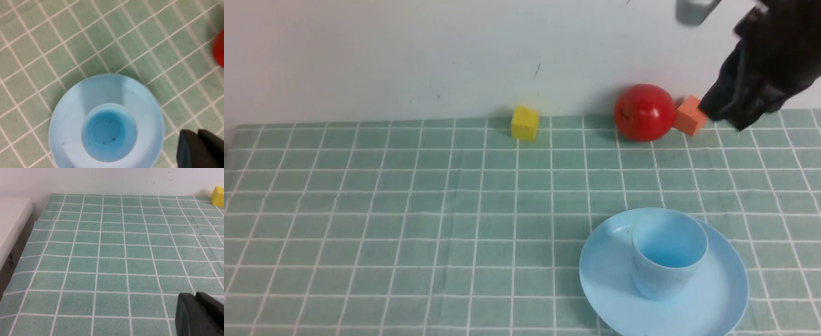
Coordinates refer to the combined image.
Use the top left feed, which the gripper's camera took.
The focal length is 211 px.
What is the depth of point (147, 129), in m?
0.380
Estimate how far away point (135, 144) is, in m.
0.376
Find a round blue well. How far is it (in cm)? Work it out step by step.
Position in the image: (108, 132)
Edges: (90, 111), (127, 154)
Apparent span = √((127 - 90)² + (154 - 111)²) = 57 px
Actual span ≈ 9.8 cm
Distance from the camera = focal length · actual span / apparent span = 211 · 9.8 / 57 = 36.3 cm
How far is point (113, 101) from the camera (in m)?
0.382
